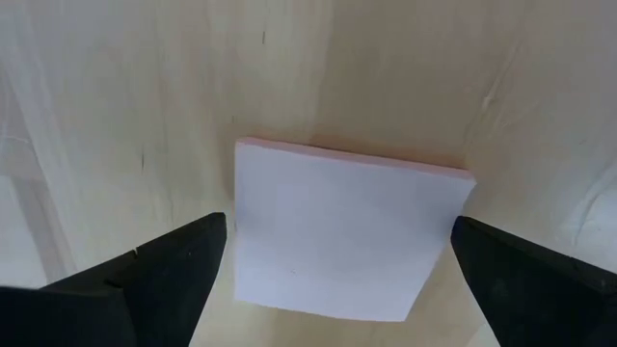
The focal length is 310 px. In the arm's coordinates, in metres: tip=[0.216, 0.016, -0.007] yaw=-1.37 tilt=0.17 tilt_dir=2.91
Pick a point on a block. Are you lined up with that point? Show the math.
Block: at (348, 231)
Spot straight below the gripper: (340, 223)
Offset right in the image ≈ 0.003 m
Offset up in the image ≈ -0.004 m
Image right, in the arm's axes = (cos(yaw), sin(yaw)) = (cos(-1.37), sin(-1.37)) = (0.199, -0.980)
Image up, in the arm's axes = (-sin(yaw), cos(yaw)) = (0.980, 0.199)
Move = offset right × image right + offset up × image up = 0.003 × (0.199, -0.980) + (-0.004) × (0.980, 0.199) = (-0.003, -0.004) m
New position = tip + move = (0.216, 0.016) + (-0.003, -0.004) = (0.213, 0.012) m
Length of the move = √((-0.003)² + (-0.004)²) = 0.005 m
Lined up (within 0.02 m)? 0.005 < 0.02, so yes
